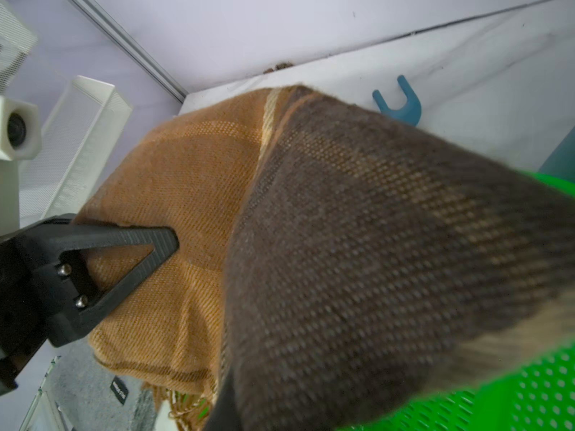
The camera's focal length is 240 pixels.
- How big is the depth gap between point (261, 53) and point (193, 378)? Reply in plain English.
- I'd say 31.7 cm.
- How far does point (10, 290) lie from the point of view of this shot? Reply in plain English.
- Close to 12.3 cm.
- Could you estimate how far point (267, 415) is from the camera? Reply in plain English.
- 5.2 cm or so.
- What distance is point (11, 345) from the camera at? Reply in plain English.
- Approximately 11.7 cm.
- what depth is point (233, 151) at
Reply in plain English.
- Approximately 14.6 cm.
